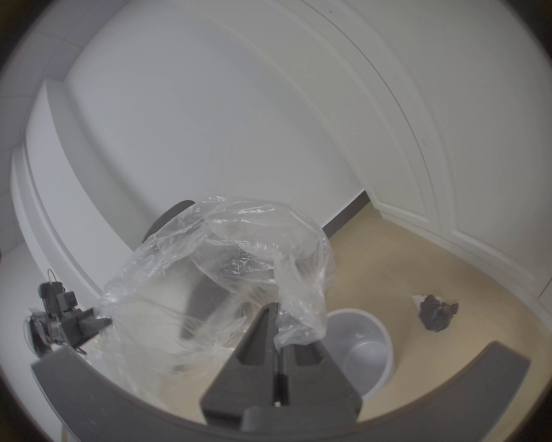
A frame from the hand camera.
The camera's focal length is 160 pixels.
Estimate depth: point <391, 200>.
0.553 m
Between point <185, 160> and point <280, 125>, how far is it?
0.556 m
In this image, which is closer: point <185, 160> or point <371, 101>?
Point <371, 101>
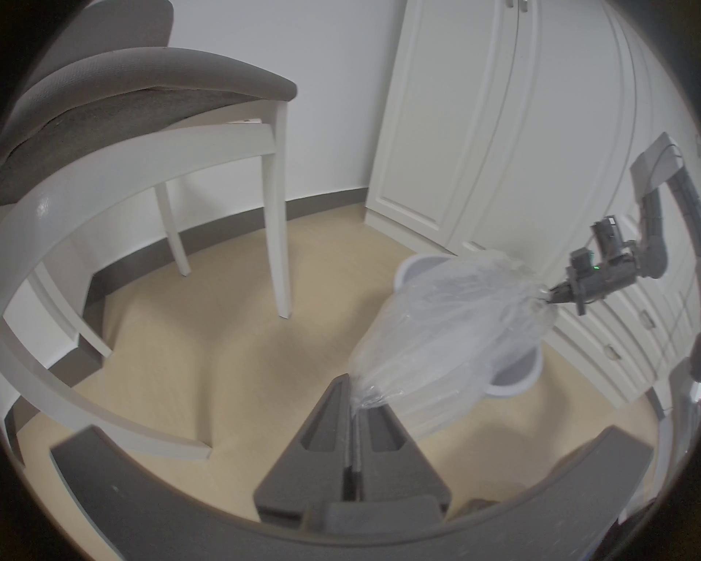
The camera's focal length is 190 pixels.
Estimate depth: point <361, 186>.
1.021 m
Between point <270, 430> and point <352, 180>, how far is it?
1.063 m
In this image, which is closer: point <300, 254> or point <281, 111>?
Point <281, 111>
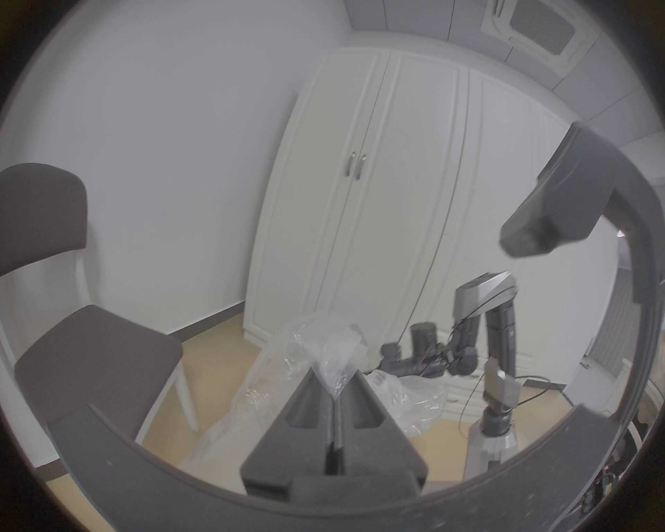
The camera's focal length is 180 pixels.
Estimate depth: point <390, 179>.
0.638 m
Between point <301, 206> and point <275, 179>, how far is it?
0.200 m
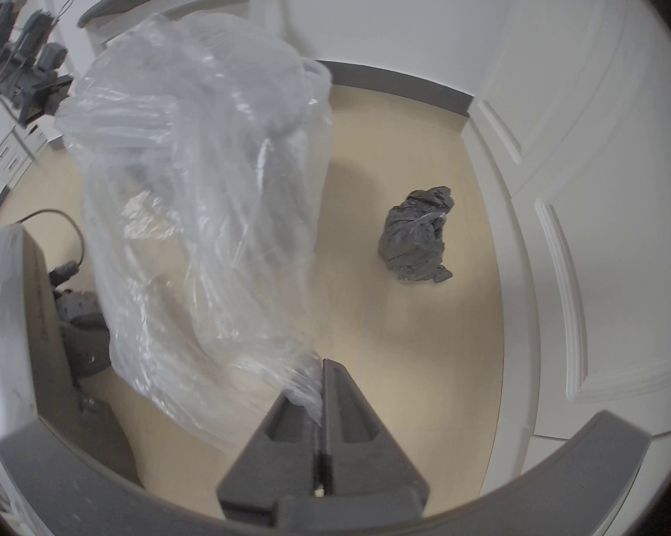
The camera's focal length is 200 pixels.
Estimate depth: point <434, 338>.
0.296 m
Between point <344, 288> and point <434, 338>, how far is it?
0.162 m
